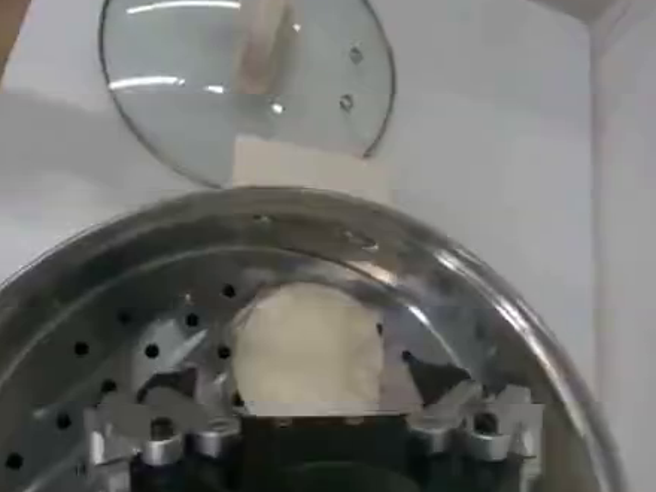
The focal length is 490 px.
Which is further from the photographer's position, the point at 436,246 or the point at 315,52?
the point at 315,52

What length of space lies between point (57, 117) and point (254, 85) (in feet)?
0.57

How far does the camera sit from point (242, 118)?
44.9 cm

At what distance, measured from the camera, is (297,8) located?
503 mm

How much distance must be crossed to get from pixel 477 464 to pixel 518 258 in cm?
40.9

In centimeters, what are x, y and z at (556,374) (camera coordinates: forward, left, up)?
(22.1, -10.0, -5.7)

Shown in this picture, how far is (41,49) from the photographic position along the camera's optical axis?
0.41 metres

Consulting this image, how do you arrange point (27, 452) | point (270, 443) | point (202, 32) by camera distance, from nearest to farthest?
point (270, 443) < point (27, 452) < point (202, 32)

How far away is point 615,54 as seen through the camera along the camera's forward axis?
1.940ft

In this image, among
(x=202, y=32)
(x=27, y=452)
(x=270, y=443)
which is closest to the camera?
(x=270, y=443)

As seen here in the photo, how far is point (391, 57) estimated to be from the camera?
52.4cm

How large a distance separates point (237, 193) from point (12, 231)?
10.63 inches

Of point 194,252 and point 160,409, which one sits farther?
point 194,252

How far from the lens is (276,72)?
1.553ft

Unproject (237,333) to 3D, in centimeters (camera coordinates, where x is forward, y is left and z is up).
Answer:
(23.7, 4.5, -4.3)

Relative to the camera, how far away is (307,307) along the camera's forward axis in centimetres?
22.4

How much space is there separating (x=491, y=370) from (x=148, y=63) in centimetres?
38.6

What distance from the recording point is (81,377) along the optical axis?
0.22 metres

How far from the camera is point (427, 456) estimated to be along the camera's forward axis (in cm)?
12.8

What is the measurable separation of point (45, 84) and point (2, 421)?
0.32m

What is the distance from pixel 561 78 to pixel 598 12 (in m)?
0.12

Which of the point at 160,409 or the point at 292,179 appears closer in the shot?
the point at 160,409

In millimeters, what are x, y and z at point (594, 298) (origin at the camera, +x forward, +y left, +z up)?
(520, -271, -54)
